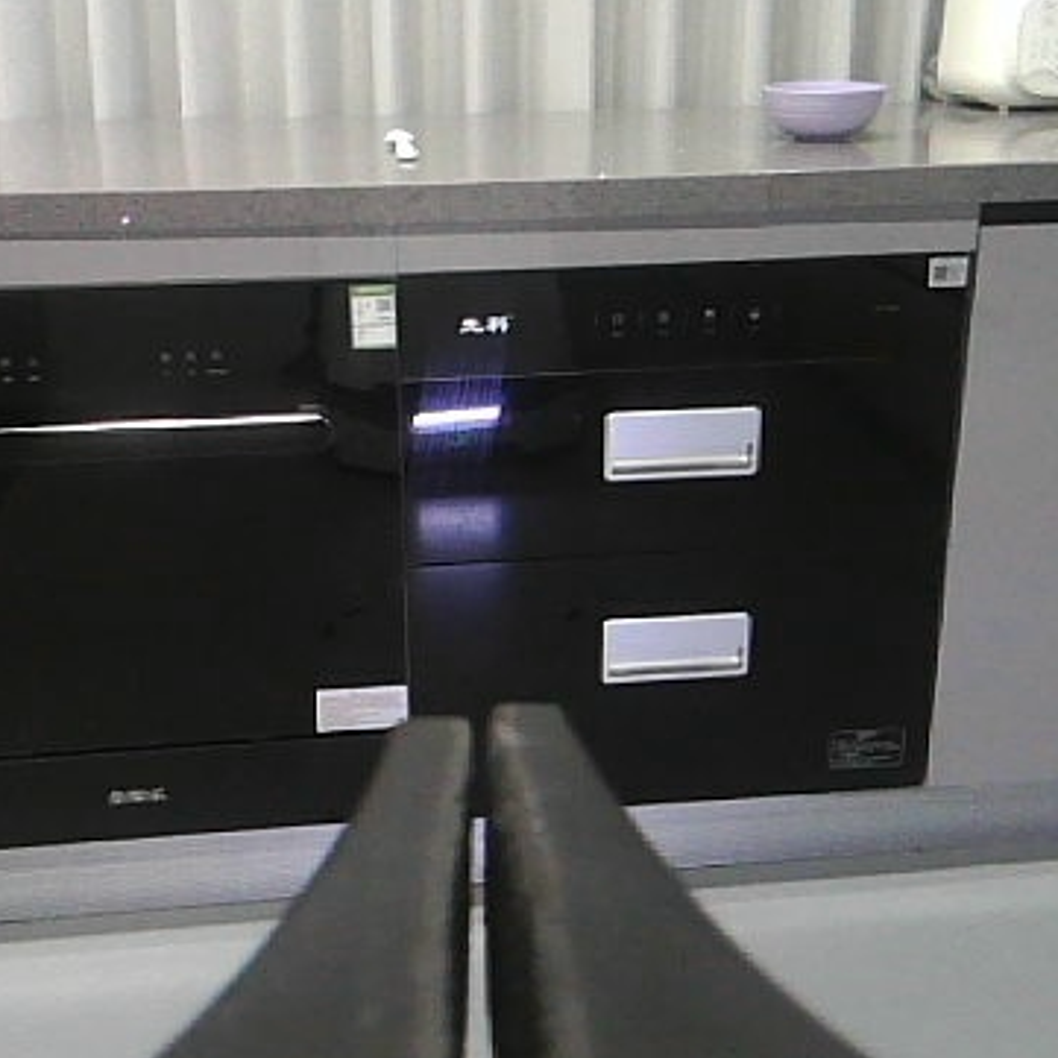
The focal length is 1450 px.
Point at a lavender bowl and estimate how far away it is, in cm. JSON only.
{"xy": [816, 109], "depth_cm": 156.2}
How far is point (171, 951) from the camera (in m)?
1.570
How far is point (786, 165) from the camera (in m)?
1.439
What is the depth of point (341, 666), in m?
1.529
